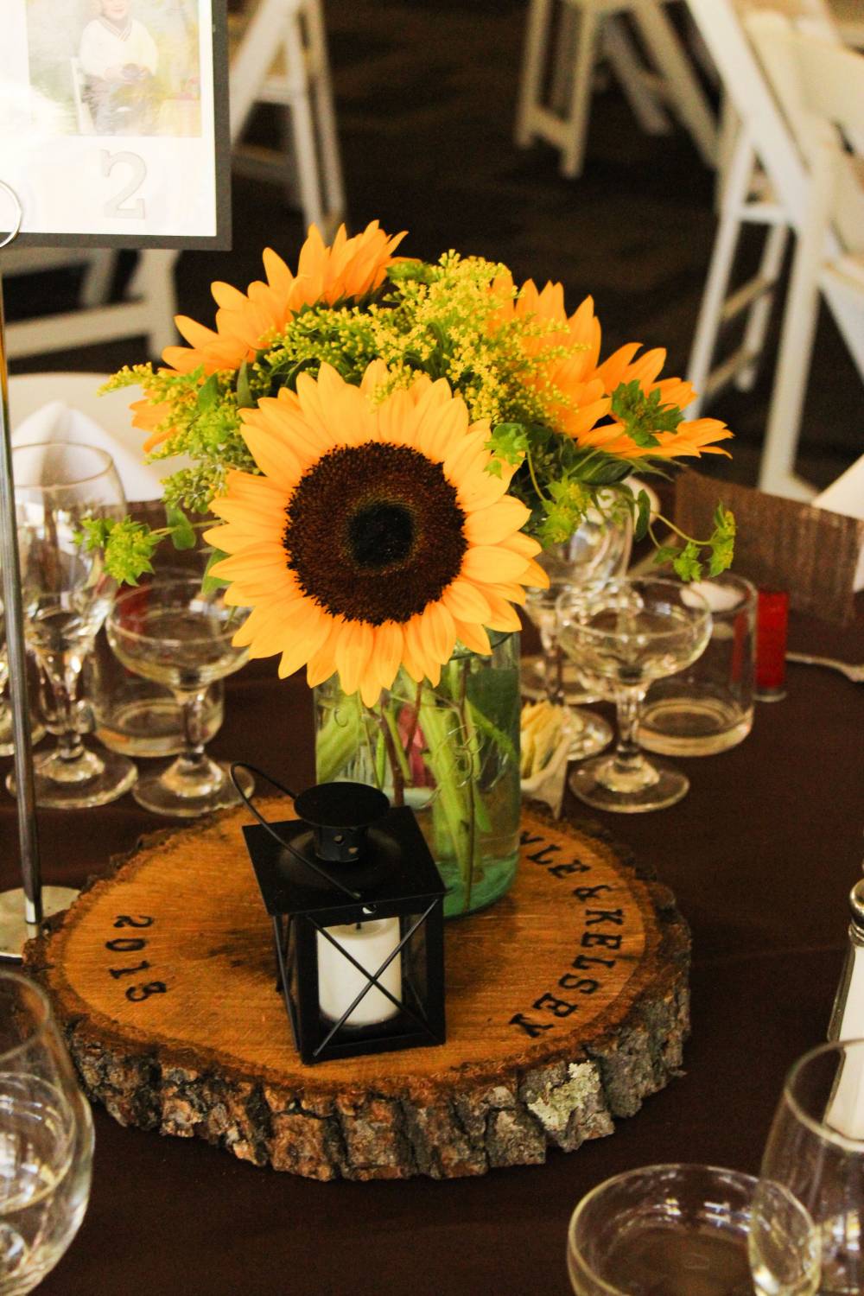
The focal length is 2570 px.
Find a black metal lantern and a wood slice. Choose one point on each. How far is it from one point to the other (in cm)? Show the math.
Black metal lantern: pixel (352, 923), depth ≈ 110.6 cm
Wood slice: pixel (393, 1112), depth ≈ 109.0 cm
Difference across the image ≈ 8.0 cm
Depth difference = 110.6 - 109.0 = 1.6 cm
Straight-line distance = √(difference across the image² + depth difference²) = √(8.0² + 1.6²) = 8.2 cm
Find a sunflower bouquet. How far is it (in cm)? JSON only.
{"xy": [404, 492], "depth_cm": 108.3}
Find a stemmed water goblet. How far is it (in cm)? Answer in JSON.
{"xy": [574, 574], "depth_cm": 149.7}
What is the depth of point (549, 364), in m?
1.127
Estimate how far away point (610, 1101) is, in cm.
112.4
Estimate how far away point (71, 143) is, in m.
1.131
